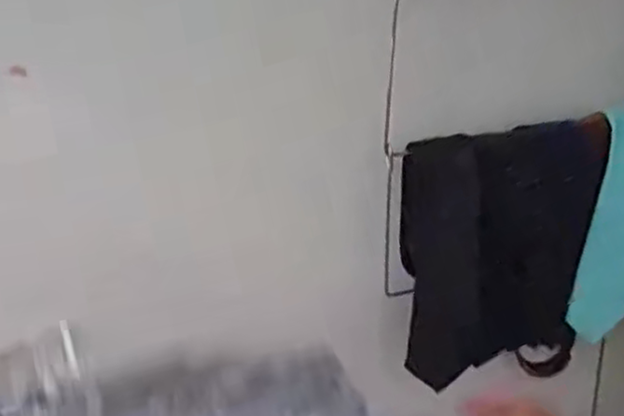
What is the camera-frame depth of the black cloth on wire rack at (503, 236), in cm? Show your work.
Edge pixels: (538, 123), (538, 377)
Real span across the line of sight ≈ 26.6 cm
Span in pixels = 377 − 123 = 254 px
Focal length ≈ 730 px
Depth = focal length × real span / span in pixels = 730 × 26.6 / 254 = 76.4 cm
